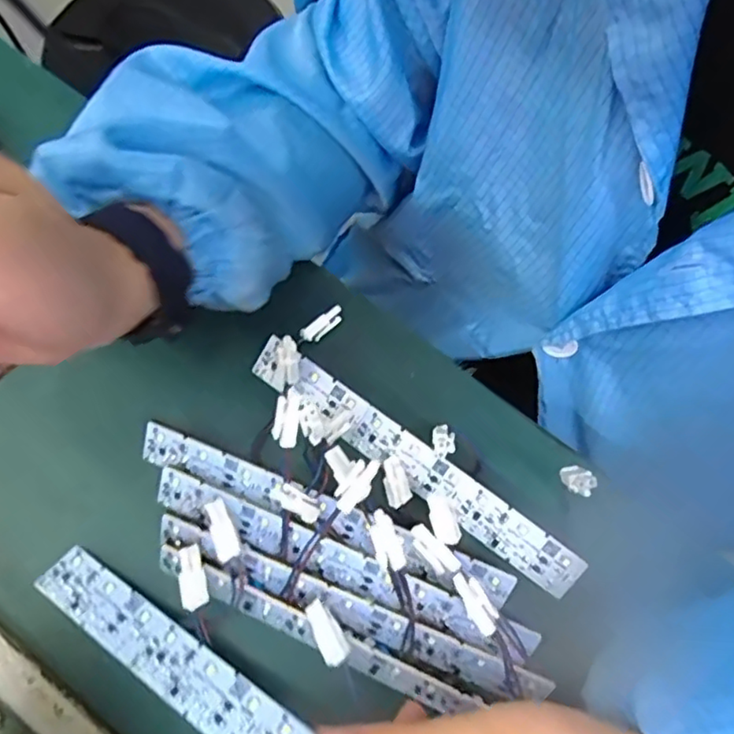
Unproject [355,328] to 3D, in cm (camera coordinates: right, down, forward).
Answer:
(-0.6, -2.2, 34.8)

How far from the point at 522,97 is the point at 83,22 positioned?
2.254ft

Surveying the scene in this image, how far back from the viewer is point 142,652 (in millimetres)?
269

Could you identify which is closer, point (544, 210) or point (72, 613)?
point (72, 613)

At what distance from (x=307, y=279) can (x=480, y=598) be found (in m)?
0.19

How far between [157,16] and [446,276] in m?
0.62

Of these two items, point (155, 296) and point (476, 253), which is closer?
point (155, 296)

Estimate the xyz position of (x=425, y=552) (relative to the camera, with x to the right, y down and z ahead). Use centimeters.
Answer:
(2.7, 8.4, 28.2)

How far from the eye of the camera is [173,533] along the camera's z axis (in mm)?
295

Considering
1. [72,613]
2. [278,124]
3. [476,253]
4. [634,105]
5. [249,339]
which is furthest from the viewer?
[476,253]

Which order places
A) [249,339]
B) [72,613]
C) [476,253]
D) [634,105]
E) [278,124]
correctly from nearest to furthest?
1. [634,105]
2. [72,613]
3. [278,124]
4. [249,339]
5. [476,253]

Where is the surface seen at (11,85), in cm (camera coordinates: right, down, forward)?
(-44.3, -35.1, 76.0)

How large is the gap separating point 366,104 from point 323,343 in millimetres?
135

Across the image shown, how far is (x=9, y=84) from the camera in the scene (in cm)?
75.7

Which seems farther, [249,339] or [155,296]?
[249,339]

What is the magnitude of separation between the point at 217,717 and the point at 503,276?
0.28 meters

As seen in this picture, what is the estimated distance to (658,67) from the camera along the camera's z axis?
0.23 meters

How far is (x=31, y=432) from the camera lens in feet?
1.02

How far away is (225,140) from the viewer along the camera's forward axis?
0.27 metres

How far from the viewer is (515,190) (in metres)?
0.34

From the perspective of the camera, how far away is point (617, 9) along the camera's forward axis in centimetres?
23.0

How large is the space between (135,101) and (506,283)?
0.758 feet

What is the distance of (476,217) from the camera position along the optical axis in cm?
36.3
